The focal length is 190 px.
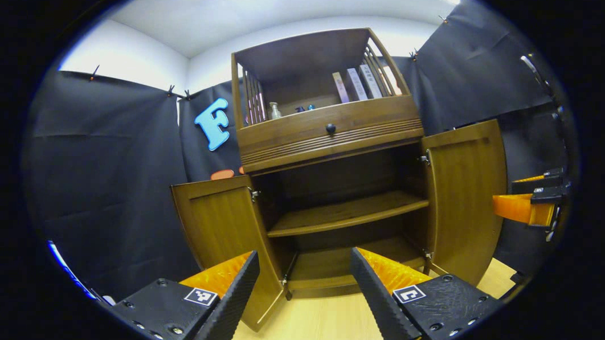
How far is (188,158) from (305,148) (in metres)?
0.877

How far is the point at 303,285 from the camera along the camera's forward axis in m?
0.529

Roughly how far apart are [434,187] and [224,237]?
56.1 cm

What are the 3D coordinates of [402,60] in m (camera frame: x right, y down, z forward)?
(0.719, -0.912, 0.952)

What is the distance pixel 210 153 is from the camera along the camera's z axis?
39.76 inches

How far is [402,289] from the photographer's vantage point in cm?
6.7

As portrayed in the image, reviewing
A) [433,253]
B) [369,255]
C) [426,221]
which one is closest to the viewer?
[369,255]

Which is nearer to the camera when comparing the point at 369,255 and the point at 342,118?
the point at 369,255

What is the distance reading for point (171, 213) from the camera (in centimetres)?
75.5

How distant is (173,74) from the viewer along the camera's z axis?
1.098m

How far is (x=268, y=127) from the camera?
50.0 cm

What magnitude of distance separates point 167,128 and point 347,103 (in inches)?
40.03

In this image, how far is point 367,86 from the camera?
66.5 centimetres

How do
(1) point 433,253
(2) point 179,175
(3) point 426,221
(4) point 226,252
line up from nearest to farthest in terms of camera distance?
(4) point 226,252 → (1) point 433,253 → (3) point 426,221 → (2) point 179,175

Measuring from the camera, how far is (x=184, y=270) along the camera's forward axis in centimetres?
67.5

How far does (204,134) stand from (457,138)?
1.230m

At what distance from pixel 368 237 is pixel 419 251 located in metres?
0.307

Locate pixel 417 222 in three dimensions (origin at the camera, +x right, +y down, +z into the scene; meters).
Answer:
(0.449, 0.232, 0.585)

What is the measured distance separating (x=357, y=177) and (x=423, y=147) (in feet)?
1.365

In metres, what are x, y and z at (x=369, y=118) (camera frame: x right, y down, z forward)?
(0.183, -0.162, 0.458)

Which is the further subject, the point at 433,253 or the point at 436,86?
the point at 436,86

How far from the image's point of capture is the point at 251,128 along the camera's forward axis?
0.508m

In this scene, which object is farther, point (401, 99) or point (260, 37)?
point (260, 37)
